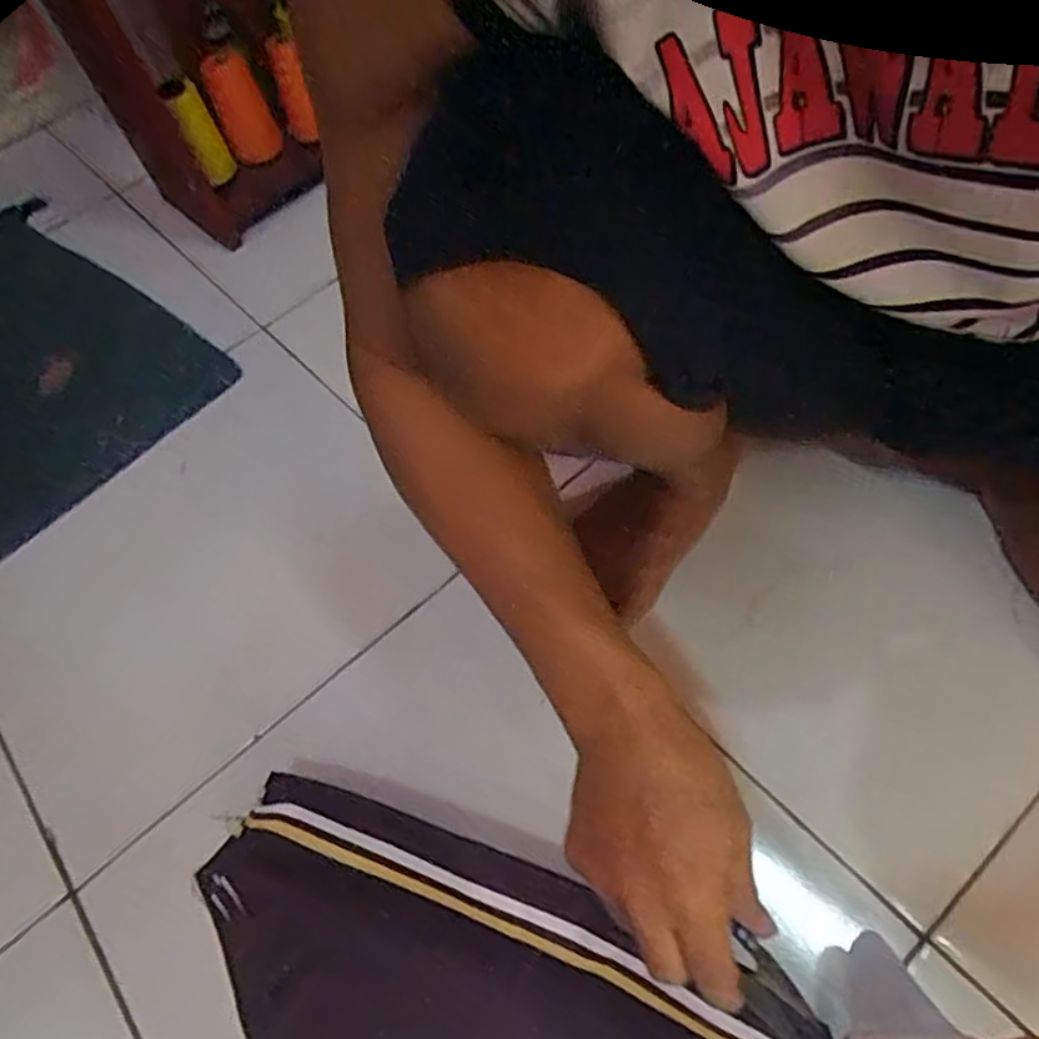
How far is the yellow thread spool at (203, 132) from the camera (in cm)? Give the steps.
Endpoints: (170, 78), (229, 183)
True span: about 13.1 cm
Span in the image = sqrt((229 - 170)^2 + (183 - 78)^2) = 120 px
Focal length: about 770 px
Distance from the camera = focal length * true span / span in the image = 770 * 13.1 / 120 = 84.1 cm
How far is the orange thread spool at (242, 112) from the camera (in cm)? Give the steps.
Endpoints: (211, 49), (268, 163)
True span: about 14.4 cm
Span in the image = sqrt((268 - 211)^2 + (163 - 49)^2) = 127 px
Distance from the camera = focal length * true span / span in the image = 770 * 14.4 / 127 = 87.3 cm
